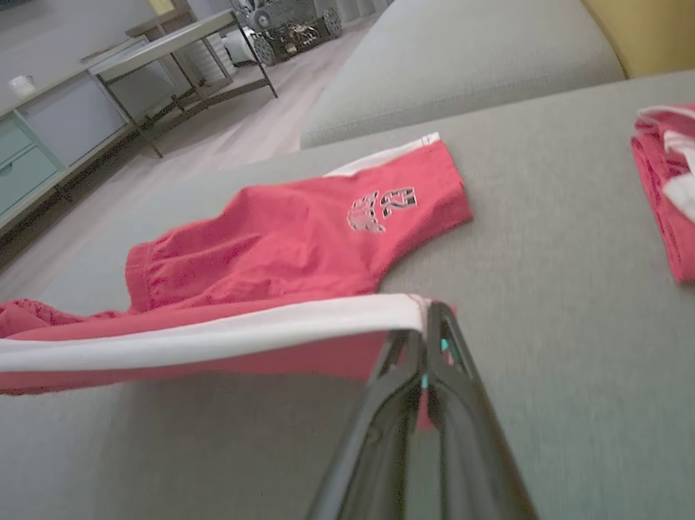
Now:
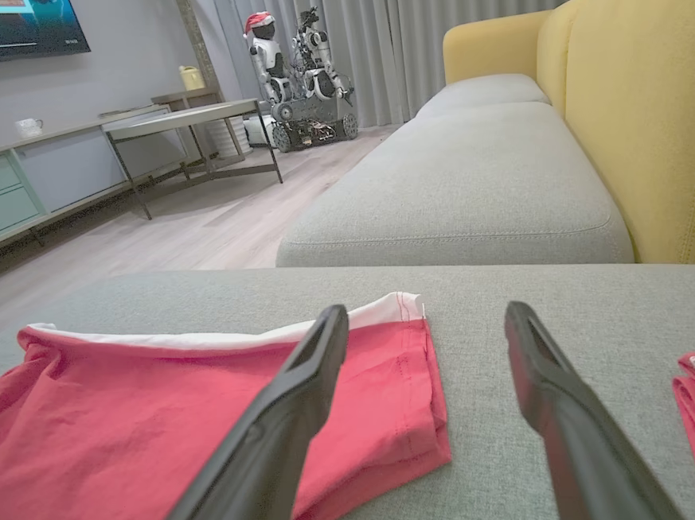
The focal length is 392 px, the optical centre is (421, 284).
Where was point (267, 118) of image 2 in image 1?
[246, 29]
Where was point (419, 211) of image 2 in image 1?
[422, 79]
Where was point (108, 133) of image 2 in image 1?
[98, 76]
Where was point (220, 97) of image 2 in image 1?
[192, 16]
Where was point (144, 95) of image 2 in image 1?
[117, 29]
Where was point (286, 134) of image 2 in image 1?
[268, 45]
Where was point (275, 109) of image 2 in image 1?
[251, 18]
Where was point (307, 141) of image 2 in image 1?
[292, 49]
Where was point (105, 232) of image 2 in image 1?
[124, 177]
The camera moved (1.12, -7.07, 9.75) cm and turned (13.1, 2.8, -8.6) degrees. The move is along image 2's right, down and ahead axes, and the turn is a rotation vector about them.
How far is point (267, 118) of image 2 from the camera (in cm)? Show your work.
Same point in image 1: (246, 29)
Lens distortion: small
With the camera's turn undone = (246, 29) rotated by (-13.1, -2.8, 8.6) degrees = (275, 117)
Shift in x = 275 − 267 = 8 px, too small to triangulate
Depth ≈ 328.0 cm
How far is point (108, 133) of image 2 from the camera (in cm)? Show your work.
Same point in image 1: (98, 76)
Lens distortion: too large to triangulate
Depth ≈ 183.9 cm
